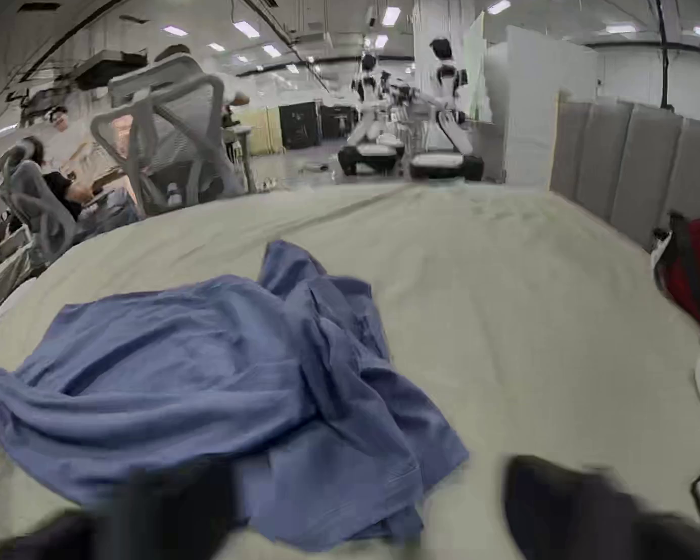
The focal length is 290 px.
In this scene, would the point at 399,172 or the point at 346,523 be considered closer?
the point at 346,523

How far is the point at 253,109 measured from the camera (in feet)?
21.18

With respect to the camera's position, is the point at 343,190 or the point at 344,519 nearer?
the point at 344,519

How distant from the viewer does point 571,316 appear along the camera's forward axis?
27.5 centimetres

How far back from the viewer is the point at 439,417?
176 millimetres

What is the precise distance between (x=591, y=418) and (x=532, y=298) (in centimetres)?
17.5

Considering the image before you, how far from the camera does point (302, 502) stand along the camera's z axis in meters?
0.14

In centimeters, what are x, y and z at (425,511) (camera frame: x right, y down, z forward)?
(4.5, 14.0, 13.2)

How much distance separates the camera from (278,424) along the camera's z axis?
17.7 centimetres

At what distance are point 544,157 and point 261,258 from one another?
304.1 centimetres

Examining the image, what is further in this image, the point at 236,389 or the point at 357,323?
the point at 357,323

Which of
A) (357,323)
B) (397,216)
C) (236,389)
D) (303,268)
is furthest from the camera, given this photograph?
(397,216)

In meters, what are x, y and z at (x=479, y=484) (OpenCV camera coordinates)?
(0.084, 0.131, 0.141)

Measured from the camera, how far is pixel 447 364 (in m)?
0.24

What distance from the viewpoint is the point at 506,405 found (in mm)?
191

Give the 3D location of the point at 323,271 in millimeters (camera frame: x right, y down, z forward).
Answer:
(-35, -12, 379)

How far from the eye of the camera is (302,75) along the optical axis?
6196 mm

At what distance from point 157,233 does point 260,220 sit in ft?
1.11

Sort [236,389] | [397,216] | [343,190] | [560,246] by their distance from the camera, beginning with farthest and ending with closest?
[343,190], [397,216], [560,246], [236,389]

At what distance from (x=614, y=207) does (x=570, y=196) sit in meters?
0.20

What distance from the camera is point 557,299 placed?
0.998ft

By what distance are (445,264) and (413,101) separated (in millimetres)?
2784

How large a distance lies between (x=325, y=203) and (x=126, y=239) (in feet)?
2.15
